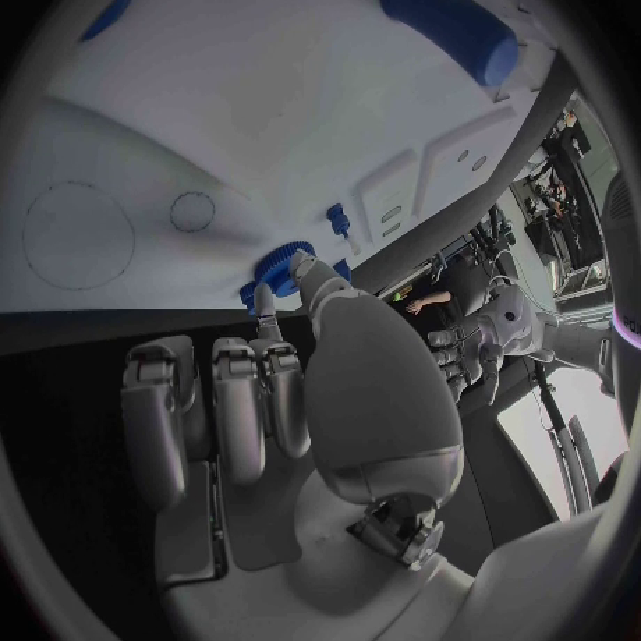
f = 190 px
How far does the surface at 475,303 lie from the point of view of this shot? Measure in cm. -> about 121.2 cm
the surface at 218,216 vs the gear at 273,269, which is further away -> the gear at 273,269
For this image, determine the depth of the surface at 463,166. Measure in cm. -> about 13.3 cm
